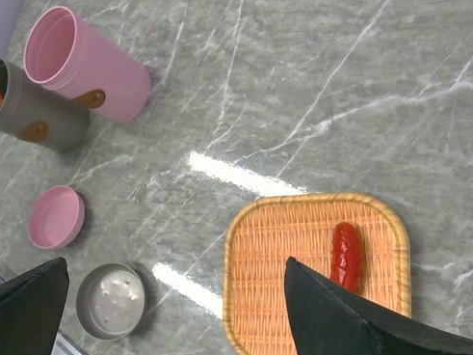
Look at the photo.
In this image, which is closer: the pink lid seen at (57, 215) or the woven orange tray seen at (275, 230)?
Options: the pink lid | the woven orange tray
=> the woven orange tray
What's the distance to the pink cup seen at (69, 58) from the camera position?
Options: 474 millimetres | 799 millimetres
=> 474 millimetres
Not the length, the width: how wide is the pink cup seen at (69, 58)?
Options: 99 millimetres | 203 millimetres | 142 millimetres | 69 millimetres
=> 99 millimetres
